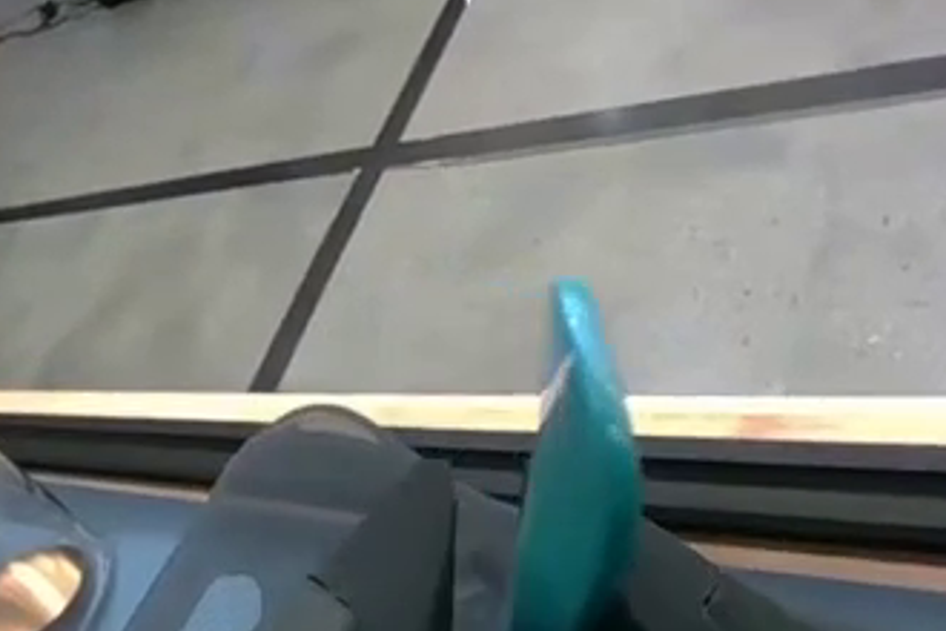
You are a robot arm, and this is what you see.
The gold spoon at (x=15, y=609), left of the hand or right of it? Tell me briefly.
=> Left.
What vertical jog, in the gripper's own frame, puts the fingertips in line with the gold spoon at (x=15, y=609) in inches? Roughly is fine. Tell me briefly.
=> Around 6 in down, I think.
How deep is the gold spoon at (x=15, y=609) relative to the fingertips, in the gripper's pointing direction in inches? Roughly is fine. Tell me briefly.
=> Estimated 7 in.
